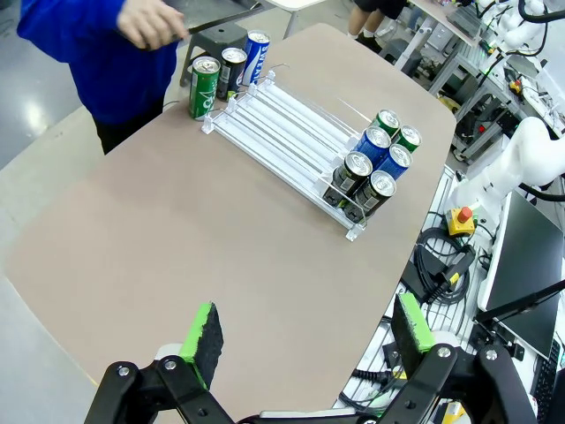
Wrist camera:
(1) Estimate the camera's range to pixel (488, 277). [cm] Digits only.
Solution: 81.2
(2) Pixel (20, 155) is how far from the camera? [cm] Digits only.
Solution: 132.7
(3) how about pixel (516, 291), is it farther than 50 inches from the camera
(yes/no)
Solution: no
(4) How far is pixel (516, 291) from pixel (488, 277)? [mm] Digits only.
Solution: 124
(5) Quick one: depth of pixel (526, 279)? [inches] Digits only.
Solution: 32.5
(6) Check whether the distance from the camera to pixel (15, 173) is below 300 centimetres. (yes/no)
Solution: yes
